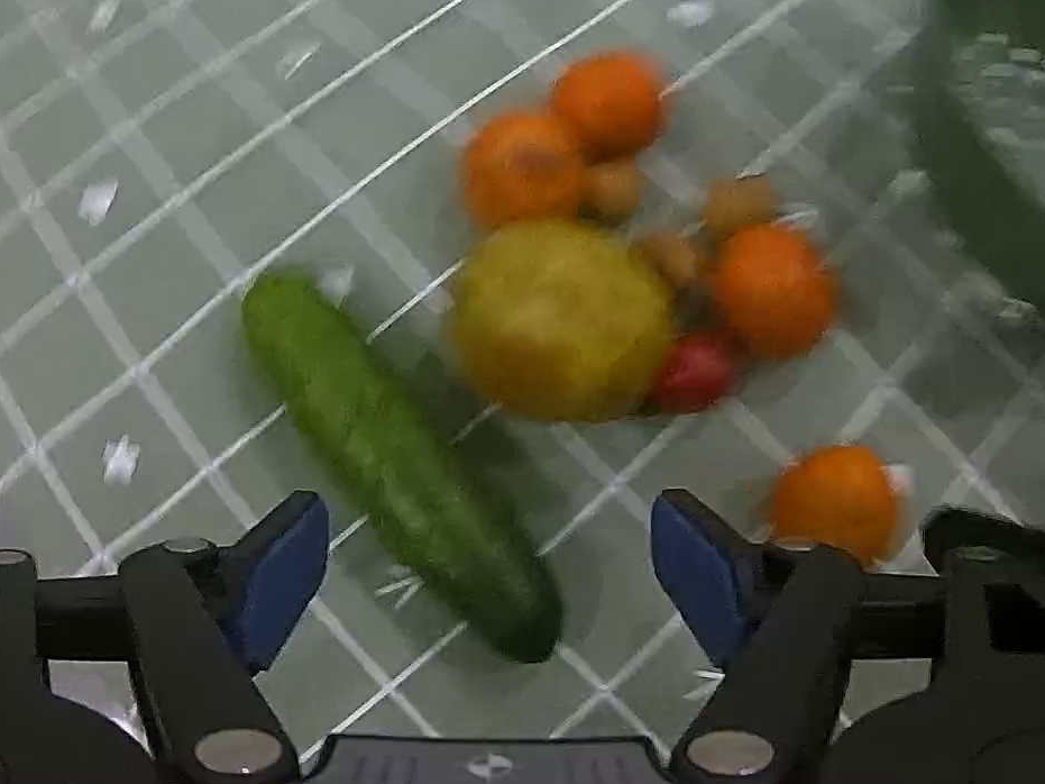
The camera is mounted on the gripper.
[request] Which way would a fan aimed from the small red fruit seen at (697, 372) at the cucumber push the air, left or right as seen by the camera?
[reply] left
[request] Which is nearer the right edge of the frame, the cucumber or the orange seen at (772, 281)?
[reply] the orange
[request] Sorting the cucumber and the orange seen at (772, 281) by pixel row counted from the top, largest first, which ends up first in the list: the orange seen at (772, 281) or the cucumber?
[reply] the cucumber
